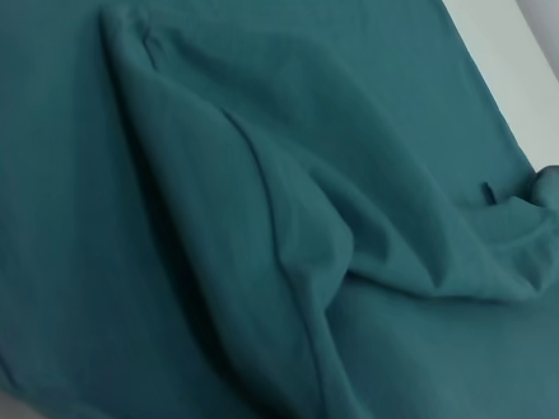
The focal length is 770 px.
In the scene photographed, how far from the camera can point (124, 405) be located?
0.218 m

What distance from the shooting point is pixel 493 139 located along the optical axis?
0.575 m

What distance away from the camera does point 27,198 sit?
8.67 inches

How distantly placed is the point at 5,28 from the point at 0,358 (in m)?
0.105

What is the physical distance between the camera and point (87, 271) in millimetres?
227

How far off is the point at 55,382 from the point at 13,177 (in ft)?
0.194

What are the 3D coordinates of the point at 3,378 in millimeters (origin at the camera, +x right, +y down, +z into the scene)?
(-69, 42, 193)

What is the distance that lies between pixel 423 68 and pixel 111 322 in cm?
36.3

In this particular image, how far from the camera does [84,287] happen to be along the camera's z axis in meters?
0.224

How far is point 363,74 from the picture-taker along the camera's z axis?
0.448m

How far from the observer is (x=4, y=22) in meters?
0.241

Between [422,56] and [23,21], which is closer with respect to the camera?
[23,21]

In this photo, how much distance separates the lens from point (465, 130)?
0.539 meters

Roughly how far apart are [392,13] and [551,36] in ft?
1.596

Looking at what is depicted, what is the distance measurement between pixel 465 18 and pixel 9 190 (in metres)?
0.572

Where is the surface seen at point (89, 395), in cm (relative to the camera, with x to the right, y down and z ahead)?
(-5.1, 5.0, 21.0)

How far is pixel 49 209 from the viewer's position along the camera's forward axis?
22.5 centimetres

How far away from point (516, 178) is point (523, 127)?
127mm

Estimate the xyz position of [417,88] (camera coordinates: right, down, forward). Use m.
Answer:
(0.089, -0.079, 0.505)
